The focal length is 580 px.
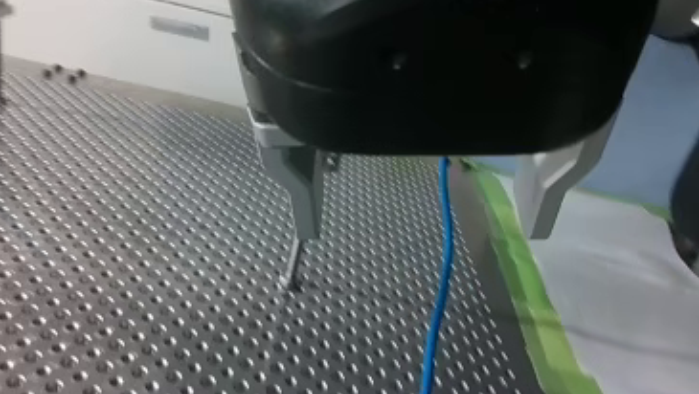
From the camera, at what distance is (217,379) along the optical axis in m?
0.36

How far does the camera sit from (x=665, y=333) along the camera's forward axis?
55.1cm

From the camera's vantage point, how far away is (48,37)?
1217 mm

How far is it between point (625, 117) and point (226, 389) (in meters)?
0.95

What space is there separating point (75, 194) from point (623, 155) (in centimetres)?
87.0

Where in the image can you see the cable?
(447, 253)

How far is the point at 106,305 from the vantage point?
402 mm

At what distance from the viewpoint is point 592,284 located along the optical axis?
60.2 centimetres

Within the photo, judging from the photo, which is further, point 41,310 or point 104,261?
point 104,261

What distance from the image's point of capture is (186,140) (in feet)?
2.21

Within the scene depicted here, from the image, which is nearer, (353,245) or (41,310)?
(41,310)

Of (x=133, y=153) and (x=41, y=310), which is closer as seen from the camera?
(x=41, y=310)

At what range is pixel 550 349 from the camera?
467 mm

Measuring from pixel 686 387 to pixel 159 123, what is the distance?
1.975 ft

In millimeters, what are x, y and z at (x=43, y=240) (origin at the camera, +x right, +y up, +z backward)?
(-228, -32, -447)

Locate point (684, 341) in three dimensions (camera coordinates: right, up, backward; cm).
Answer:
(32.3, -13.9, -54.7)

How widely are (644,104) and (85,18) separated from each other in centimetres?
110.7

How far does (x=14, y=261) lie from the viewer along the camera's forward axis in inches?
16.61
